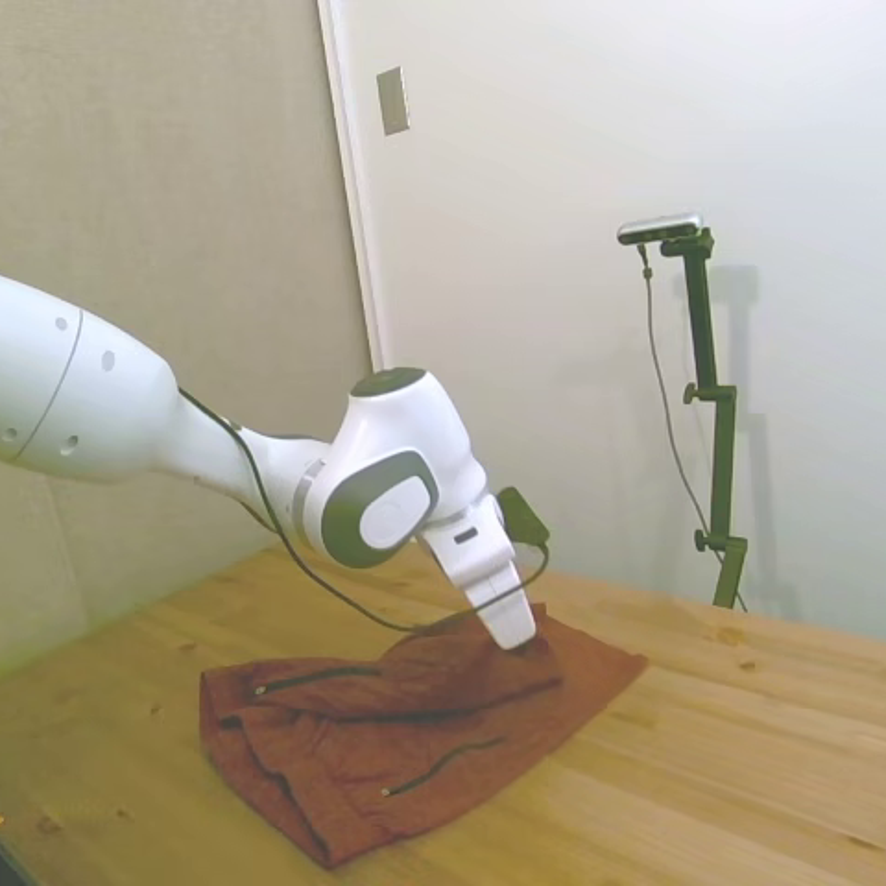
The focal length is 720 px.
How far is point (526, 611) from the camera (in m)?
0.635
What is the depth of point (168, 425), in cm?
49.1
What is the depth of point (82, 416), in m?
0.434
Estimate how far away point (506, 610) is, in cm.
63.1
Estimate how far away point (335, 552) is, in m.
0.578
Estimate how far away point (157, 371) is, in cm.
47.4
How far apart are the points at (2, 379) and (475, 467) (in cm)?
38.4
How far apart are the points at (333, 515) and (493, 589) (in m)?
0.161
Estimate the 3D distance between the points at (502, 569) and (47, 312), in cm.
40.3
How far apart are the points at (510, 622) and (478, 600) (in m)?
0.036
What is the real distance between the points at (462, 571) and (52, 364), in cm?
35.5
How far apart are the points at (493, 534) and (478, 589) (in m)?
0.050
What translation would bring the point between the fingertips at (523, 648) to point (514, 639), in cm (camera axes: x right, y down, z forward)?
-2.6, -4.8, -13.8
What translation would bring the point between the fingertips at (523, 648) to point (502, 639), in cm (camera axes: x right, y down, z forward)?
-3.6, -4.8, -14.1
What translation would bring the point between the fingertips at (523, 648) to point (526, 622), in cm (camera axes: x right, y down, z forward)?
-1.5, -6.3, -14.1
